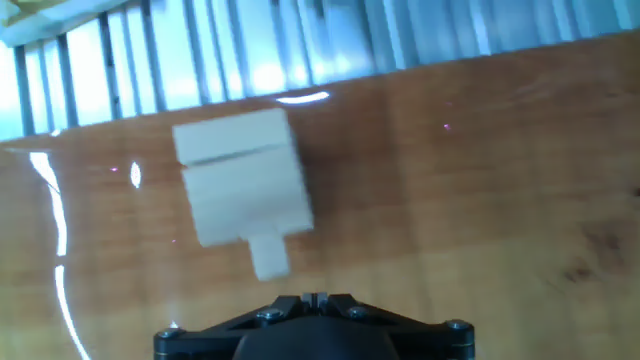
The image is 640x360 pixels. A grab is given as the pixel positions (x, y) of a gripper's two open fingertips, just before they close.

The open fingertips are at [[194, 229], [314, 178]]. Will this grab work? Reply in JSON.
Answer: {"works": true}

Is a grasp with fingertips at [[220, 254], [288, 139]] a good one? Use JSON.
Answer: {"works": false, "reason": "finger_hits_object"}

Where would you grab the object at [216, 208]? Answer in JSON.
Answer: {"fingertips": [[189, 211], [319, 180]]}

